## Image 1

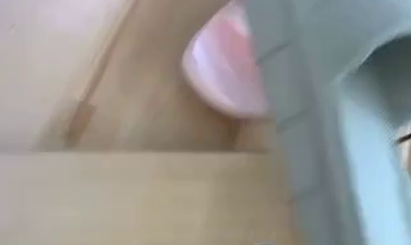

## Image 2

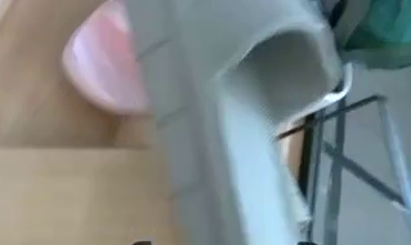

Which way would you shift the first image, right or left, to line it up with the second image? Left.
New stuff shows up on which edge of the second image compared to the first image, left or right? Right.
